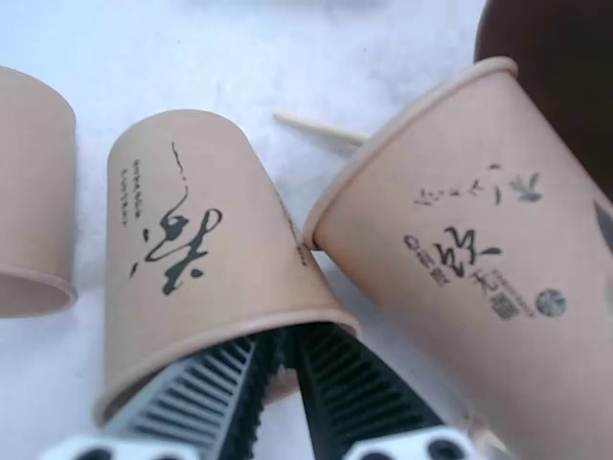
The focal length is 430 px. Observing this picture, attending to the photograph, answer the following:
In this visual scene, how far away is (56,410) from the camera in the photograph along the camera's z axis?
6.58 inches

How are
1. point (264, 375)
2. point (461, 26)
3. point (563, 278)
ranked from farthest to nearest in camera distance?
point (461, 26) → point (264, 375) → point (563, 278)

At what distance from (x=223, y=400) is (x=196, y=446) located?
0.013 meters

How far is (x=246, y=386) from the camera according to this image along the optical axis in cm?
11.6

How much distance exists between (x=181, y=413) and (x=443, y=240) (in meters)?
0.078

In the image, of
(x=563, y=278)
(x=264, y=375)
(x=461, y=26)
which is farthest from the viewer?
(x=461, y=26)

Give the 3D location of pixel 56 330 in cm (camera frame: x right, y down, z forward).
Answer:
(-9.5, 4.1, 17.2)

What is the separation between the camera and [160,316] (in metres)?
0.122

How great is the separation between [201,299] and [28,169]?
85mm

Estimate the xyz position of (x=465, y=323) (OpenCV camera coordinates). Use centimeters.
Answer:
(4.6, 2.7, 11.9)

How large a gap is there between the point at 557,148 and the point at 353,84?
0.077m

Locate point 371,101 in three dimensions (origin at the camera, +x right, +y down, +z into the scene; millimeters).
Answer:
(28, -47, 166)

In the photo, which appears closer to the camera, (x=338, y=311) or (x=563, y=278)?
(x=563, y=278)

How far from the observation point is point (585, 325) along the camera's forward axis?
0.336 ft

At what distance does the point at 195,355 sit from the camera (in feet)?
0.378

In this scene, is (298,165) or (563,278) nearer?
(563,278)

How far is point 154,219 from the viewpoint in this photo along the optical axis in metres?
0.144

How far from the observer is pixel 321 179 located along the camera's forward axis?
0.539 ft

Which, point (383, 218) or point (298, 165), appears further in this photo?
point (298, 165)

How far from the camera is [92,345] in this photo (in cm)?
16.9

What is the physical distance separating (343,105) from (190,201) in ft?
0.229

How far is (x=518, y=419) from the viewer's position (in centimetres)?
11.9

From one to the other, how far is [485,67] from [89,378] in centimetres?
17.2
